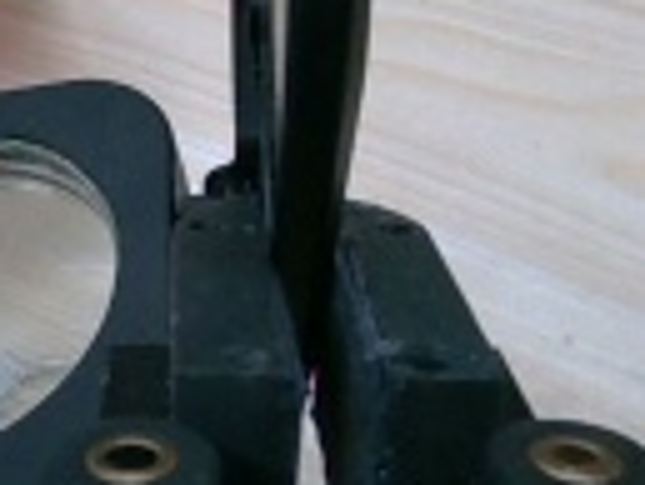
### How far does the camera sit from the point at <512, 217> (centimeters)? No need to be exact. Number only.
25

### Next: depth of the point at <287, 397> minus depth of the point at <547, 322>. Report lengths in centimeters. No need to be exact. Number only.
-16

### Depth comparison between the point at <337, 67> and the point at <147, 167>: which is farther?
point at <147, 167>

